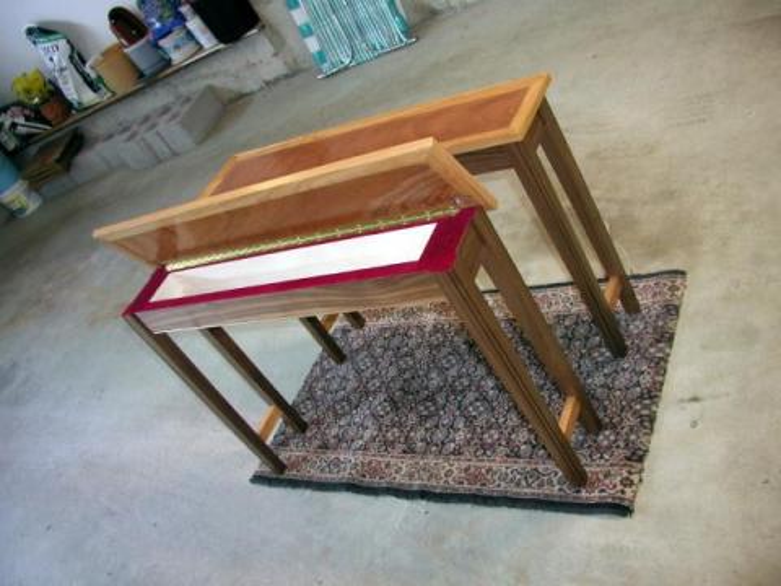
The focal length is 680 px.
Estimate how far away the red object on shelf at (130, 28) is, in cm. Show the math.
Edges: (112, 7), (138, 42)
Actual span ≈ 31.8 cm
Span in the image = √((138 - 112)² + (42 - 7)²) = 44 px
Distance = focal length × actual span / span in the image = 680 × 31.8 / 44 = 491.5 cm
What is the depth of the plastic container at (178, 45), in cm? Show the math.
Edges: (169, 32), (188, 59)
Actual span ≈ 24.5 cm
Span in the image = √((188 - 169)² + (59 - 32)²) = 33 px
Distance = focal length × actual span / span in the image = 680 × 24.5 / 33 = 504.8 cm
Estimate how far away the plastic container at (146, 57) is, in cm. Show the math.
Edges: (136, 42), (159, 72)
Actual span ≈ 28.4 cm
Span in the image = √((159 - 136)² + (72 - 42)²) = 38 px
Distance = focal length × actual span / span in the image = 680 × 28.4 / 38 = 508.2 cm
